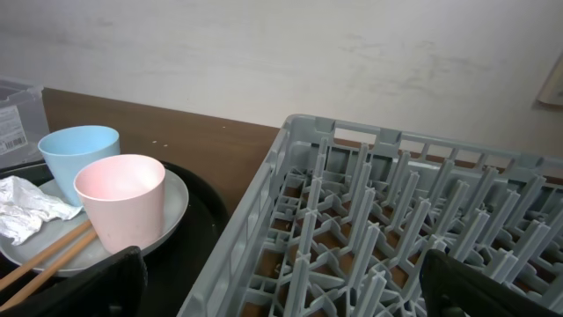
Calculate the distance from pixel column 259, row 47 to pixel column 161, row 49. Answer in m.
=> 0.223m
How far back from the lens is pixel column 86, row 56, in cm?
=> 66.5cm
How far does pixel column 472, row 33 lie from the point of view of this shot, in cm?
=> 49.0cm
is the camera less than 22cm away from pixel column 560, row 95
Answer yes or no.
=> no
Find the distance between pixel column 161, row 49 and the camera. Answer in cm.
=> 61.8cm
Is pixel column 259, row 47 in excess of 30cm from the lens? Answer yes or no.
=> yes
